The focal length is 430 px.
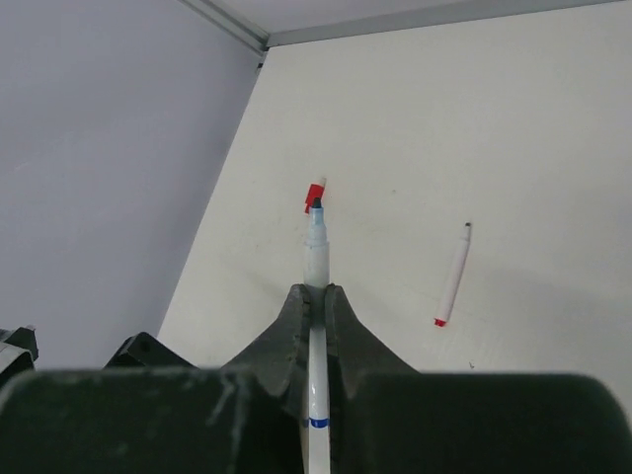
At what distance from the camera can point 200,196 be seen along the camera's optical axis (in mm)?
759

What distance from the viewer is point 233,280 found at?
563 mm

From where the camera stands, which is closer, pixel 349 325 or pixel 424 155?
pixel 349 325

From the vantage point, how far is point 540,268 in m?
0.298

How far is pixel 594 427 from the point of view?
3.2cm

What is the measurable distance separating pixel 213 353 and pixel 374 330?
258 millimetres

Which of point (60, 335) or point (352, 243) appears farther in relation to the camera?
point (60, 335)

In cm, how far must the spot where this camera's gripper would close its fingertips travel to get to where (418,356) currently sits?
22.7

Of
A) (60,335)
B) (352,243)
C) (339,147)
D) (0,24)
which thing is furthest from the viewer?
(60,335)

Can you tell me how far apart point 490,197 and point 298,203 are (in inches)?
9.25

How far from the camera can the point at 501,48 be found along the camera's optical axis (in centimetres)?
36.9

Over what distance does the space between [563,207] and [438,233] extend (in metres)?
0.098

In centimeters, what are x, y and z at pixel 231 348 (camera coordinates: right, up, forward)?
(-10.4, -13.7, 52.6)

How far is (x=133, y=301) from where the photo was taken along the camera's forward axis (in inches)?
28.89

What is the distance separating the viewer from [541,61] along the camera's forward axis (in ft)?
1.112

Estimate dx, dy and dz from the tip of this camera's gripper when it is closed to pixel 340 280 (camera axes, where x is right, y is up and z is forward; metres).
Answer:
(0.023, -0.025, 0.280)

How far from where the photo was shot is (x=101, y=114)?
2.040 feet

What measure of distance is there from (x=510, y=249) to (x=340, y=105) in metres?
0.276

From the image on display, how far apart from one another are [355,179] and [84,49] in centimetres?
43.0

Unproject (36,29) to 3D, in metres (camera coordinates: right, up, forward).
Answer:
(-0.357, 0.265, 0.548)

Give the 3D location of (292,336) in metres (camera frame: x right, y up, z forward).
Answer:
(-0.005, -0.022, 0.094)

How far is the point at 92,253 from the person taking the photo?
0.670 metres

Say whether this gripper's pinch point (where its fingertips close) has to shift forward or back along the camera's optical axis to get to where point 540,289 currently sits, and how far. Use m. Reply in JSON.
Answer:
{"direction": "forward", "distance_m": 0.145}

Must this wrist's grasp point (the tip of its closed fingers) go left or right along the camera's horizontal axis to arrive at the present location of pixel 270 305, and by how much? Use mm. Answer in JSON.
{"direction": "left", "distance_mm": 55}

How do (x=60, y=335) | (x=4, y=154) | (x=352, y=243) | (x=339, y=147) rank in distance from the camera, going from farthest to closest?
(x=60, y=335)
(x=4, y=154)
(x=339, y=147)
(x=352, y=243)

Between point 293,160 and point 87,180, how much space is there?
0.325 metres

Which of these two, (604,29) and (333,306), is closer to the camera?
(333,306)
